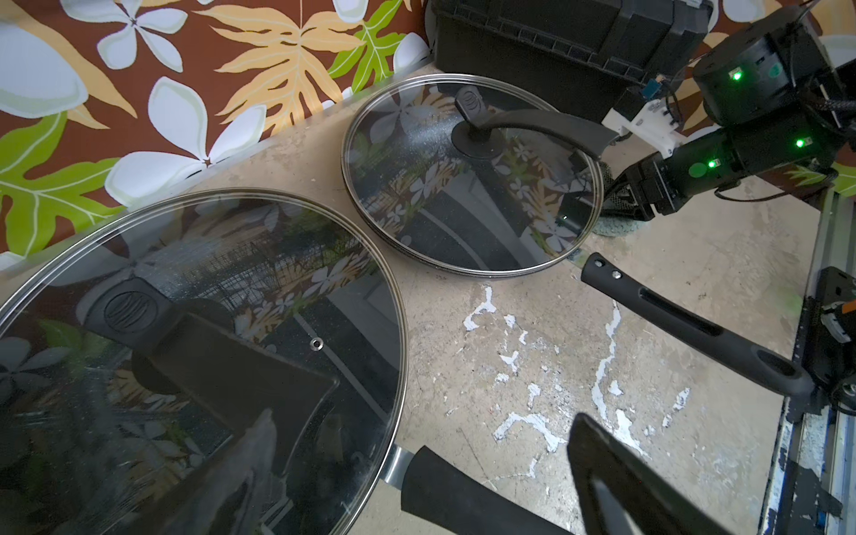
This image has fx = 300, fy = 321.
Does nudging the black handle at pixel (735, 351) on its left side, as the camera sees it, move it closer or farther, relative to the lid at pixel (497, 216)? Farther.
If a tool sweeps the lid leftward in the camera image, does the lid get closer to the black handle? No.
